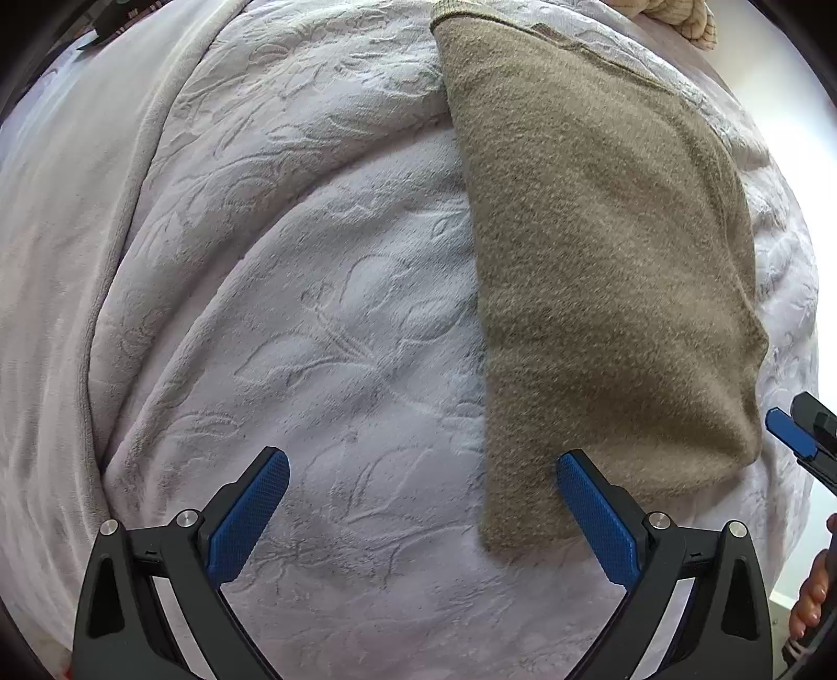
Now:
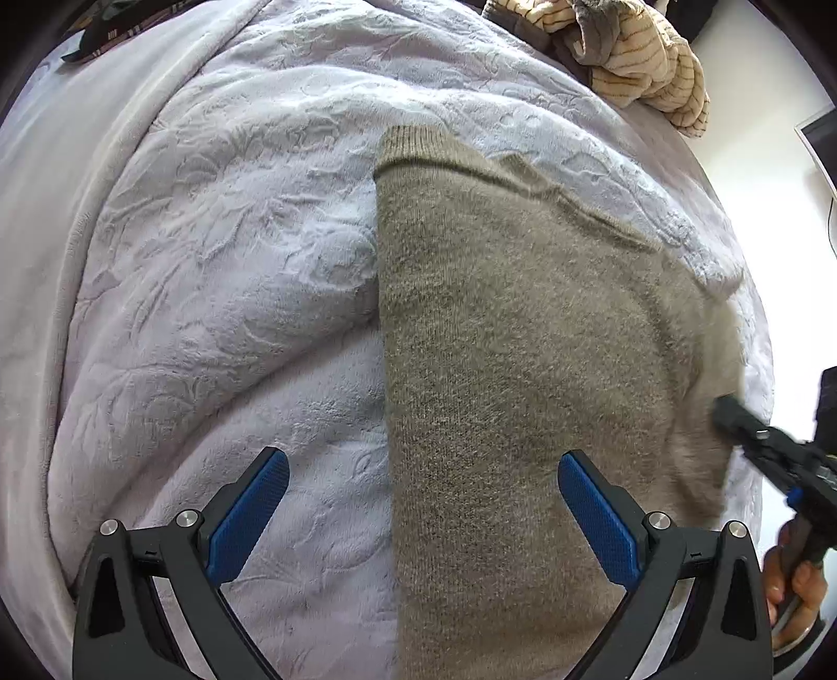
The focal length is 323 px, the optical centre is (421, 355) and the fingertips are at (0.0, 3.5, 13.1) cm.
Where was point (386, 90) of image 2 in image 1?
out of view
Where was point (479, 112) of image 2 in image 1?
[499, 4]
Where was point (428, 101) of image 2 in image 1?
out of view
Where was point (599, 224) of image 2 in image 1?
[620, 68]
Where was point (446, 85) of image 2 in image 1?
out of view
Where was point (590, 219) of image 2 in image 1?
[612, 65]
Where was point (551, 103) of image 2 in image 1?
[560, 4]
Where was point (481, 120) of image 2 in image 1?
[501, 9]
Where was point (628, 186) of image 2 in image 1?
[637, 57]
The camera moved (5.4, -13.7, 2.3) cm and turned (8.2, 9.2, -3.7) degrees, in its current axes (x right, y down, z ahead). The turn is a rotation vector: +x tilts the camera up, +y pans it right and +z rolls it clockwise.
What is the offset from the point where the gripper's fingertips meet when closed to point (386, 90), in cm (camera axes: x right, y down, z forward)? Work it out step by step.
Same point in image 1: out of view, so can't triangulate
Estimated depth ≈ 15.3 cm
Right of the camera ≈ -2.2 cm
Down from the camera ≈ -16.8 cm
From the fingertips = (right, down, depth) - fingertips = (-2.2, -16.8, 15.3) - (0.0, 3.5, 13.1) = (-2.2, -20.3, 2.2) cm
Between the fingers? no
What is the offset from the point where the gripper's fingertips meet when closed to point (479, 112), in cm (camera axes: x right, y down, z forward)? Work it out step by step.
Same point in image 1: (499, 4)
Lens distortion: too large to triangulate
Estimated depth ≈ 16.2 cm
Right of the camera ≈ 3.7 cm
Down from the camera ≈ -15.6 cm
From the fingertips = (right, down, depth) - fingertips = (3.7, -15.6, 16.2) - (0.0, 3.5, 13.1) = (3.7, -19.1, 3.1) cm
Between the fingers? no
